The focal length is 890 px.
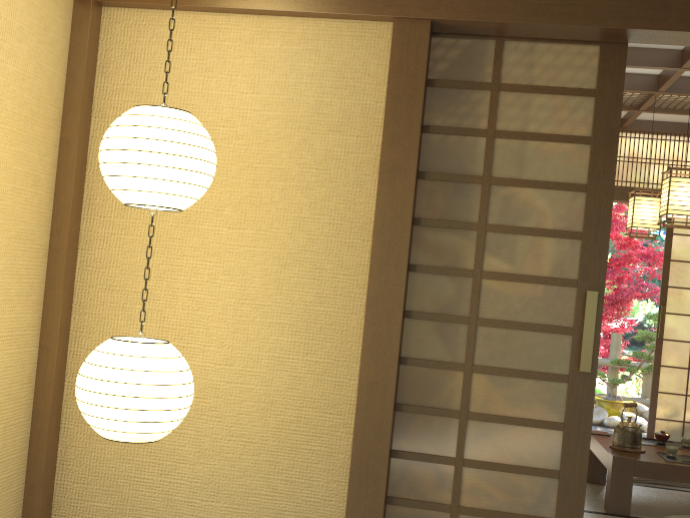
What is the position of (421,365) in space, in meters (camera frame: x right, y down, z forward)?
(0.29, 0.41, 3.42)

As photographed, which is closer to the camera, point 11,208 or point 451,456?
point 11,208

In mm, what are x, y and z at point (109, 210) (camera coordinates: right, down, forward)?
(-926, -189, 3472)

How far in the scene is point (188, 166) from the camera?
8.61 feet

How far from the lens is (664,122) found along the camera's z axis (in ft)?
27.3

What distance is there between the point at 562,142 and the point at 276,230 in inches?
44.6

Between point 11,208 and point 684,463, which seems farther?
point 684,463

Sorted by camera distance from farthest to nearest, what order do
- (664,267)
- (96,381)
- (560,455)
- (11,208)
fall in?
(664,267) > (560,455) > (11,208) > (96,381)

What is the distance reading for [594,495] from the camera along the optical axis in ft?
19.0

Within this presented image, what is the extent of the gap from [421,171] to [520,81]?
0.51 meters

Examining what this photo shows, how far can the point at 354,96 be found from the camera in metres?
3.37

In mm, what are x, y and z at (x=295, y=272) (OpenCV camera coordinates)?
(-187, 50, 3369)

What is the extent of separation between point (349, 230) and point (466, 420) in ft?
2.79

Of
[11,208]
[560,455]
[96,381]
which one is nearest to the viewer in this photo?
[96,381]

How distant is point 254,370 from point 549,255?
47.2 inches

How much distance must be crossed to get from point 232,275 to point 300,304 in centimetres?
29

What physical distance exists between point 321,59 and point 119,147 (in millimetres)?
1069

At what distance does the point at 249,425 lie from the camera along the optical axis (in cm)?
337

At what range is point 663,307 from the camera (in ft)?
27.6

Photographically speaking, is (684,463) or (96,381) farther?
(684,463)

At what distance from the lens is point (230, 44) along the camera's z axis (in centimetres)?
343

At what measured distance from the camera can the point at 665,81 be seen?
661cm

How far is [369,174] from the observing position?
335 centimetres
